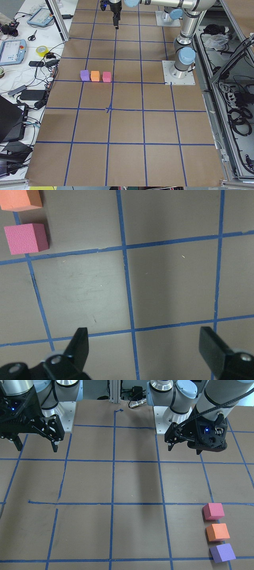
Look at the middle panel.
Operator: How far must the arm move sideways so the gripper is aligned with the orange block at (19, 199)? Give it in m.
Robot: 0.240 meters left, roughly.
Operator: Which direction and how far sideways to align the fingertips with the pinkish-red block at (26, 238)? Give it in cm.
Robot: Roughly 23.5 centimeters left for the pinkish-red block at (26, 238).
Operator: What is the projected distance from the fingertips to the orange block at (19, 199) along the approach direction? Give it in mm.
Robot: 247 millimeters from the fingertips.
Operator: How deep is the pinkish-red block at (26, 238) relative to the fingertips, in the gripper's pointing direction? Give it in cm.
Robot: 24.6 centimeters ahead.
